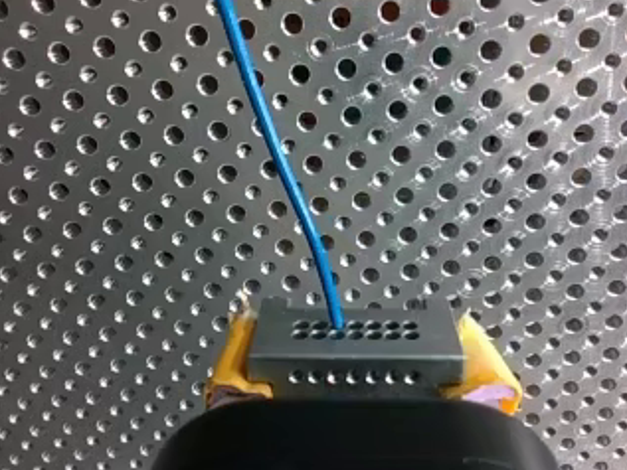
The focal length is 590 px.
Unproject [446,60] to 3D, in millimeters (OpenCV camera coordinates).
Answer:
(56, -74, 253)

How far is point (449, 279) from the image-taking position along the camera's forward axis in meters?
0.29

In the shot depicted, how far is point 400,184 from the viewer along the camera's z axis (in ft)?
0.90

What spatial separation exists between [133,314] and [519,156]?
0.21 meters

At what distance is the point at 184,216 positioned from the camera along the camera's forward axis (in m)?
0.29

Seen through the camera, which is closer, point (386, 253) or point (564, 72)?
point (564, 72)

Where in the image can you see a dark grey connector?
(357, 348)

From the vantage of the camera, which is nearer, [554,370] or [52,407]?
[554,370]

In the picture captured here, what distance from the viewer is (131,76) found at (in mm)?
263

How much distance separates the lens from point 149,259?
0.983 feet

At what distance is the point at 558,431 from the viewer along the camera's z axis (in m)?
0.33

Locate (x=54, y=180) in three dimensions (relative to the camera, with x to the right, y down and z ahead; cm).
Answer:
(-12.0, -2.5, 28.6)

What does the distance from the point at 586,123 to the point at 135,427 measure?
287 millimetres

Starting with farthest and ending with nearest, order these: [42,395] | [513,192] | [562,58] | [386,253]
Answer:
[42,395], [386,253], [513,192], [562,58]

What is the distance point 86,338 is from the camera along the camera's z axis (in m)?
0.32

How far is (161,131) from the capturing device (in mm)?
272

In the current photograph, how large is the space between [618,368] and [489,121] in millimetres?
155

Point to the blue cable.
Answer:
(285,176)

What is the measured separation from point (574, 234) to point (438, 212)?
66 mm
